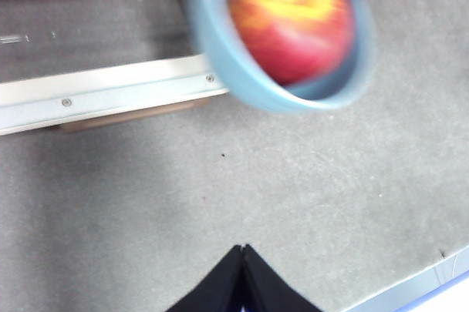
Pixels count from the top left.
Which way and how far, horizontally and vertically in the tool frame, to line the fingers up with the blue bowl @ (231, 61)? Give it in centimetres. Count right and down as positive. -0.7, -6.7
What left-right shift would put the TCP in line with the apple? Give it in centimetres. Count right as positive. 3.9
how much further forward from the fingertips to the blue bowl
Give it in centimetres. 13.7
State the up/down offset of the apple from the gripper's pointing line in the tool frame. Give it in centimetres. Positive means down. -8.0
